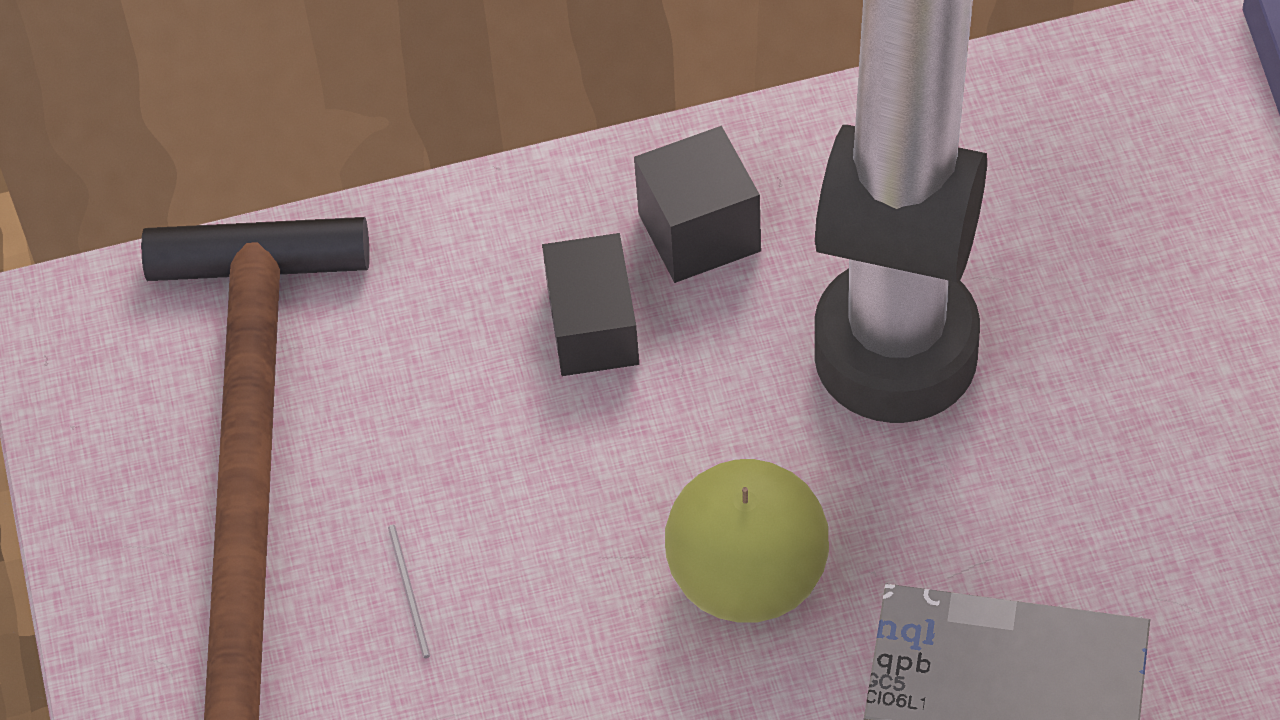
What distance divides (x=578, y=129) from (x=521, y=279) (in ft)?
2.07

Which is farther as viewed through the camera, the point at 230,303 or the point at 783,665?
the point at 230,303

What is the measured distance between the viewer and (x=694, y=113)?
5.211 feet

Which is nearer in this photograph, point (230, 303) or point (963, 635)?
point (963, 635)

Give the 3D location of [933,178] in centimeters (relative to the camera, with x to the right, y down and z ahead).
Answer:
(12.9, -8.0, 135.4)

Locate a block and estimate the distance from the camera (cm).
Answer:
[698,204], 149.7 cm

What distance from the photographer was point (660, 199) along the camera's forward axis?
149.9cm

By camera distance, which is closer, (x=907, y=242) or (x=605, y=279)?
(x=907, y=242)

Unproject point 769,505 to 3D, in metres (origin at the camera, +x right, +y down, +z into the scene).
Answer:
(0.058, 0.065, 1.375)

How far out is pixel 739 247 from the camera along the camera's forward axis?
5.009 ft

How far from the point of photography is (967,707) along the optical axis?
1.30 metres

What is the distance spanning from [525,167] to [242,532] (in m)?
0.26

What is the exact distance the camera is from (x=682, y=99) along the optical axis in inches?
84.88

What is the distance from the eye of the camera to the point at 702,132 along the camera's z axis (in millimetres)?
1521

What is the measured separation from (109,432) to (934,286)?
0.41 metres

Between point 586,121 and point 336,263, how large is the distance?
2.107 ft

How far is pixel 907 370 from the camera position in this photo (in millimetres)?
1451

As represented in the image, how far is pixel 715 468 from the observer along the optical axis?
1398 millimetres
